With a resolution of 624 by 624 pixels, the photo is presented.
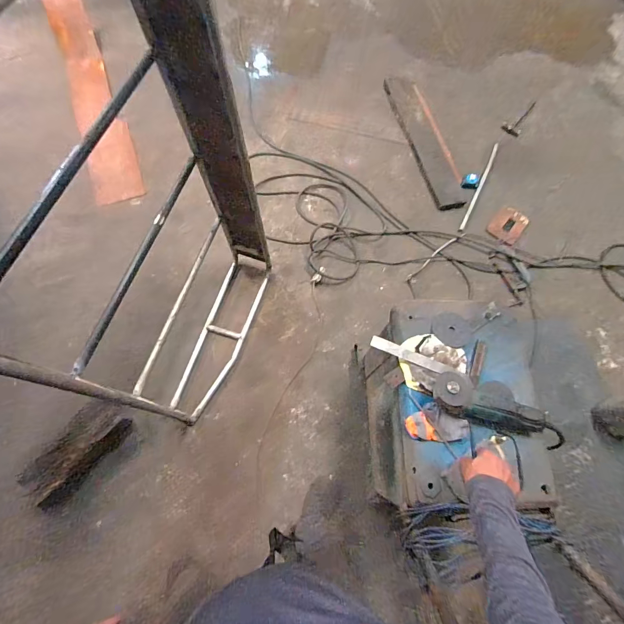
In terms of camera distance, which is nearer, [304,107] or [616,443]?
[616,443]

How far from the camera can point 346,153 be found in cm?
203.6

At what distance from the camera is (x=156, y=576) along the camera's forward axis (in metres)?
1.30

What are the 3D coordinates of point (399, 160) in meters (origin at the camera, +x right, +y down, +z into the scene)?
(0.489, -0.847, 1.947)

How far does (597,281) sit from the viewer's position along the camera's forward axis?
64.47 inches

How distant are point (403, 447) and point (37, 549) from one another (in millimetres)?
1436

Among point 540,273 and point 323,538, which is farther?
point 540,273

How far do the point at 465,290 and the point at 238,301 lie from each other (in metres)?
1.08

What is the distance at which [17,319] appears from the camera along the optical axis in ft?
5.66

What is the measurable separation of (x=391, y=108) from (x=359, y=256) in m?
1.12

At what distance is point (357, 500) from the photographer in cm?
131.9

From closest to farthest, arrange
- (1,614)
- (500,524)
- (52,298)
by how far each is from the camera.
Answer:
(500,524), (1,614), (52,298)

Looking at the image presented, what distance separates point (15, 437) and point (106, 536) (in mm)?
685

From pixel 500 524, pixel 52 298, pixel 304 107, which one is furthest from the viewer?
pixel 304 107

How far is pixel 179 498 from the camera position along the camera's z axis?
1.40 m

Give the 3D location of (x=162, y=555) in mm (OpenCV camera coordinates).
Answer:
(-572, 932, 1328)

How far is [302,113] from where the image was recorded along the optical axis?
2.12 metres

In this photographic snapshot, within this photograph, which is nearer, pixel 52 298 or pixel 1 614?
pixel 1 614

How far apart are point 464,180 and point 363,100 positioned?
833 millimetres

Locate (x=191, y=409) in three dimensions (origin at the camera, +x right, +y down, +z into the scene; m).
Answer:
(-0.509, 0.411, 1.462)

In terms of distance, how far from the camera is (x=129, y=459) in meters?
1.41

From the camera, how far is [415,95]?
2146 mm

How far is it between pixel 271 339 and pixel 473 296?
3.206ft
